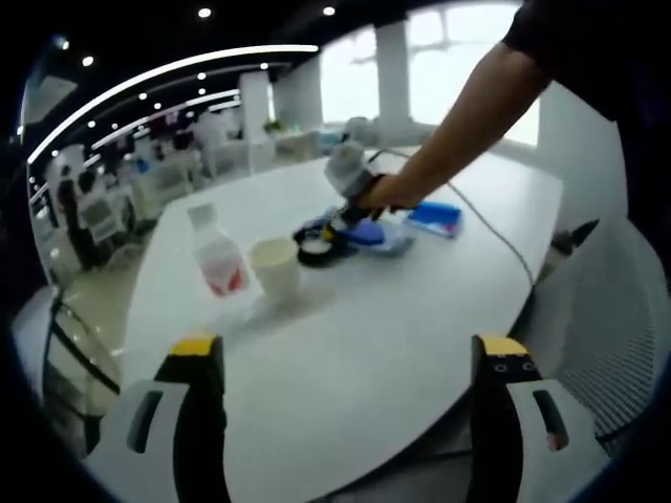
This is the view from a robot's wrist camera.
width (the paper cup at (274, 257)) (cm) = 6.0
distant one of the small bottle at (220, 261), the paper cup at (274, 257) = paper cup
